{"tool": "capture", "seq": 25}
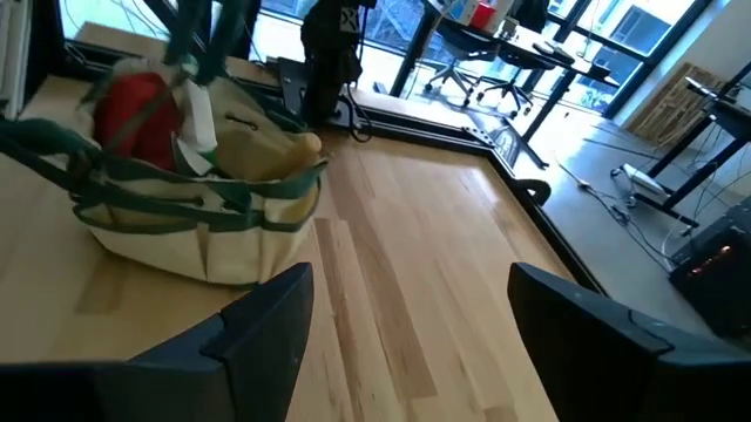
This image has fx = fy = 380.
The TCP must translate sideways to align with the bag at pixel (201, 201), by 14.1 cm left.
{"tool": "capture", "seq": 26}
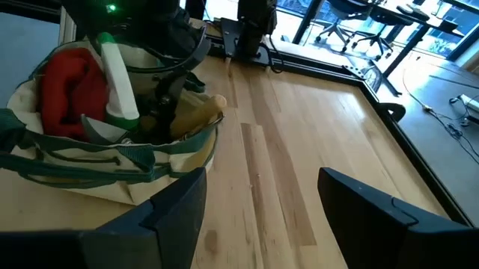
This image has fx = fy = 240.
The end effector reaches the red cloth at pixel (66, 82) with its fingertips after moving 16.7 cm left, 2.5 cm up and 11.6 cm forward.
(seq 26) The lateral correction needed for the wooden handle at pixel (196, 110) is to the left.
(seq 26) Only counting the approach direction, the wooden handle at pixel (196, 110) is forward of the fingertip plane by 15.2 cm.
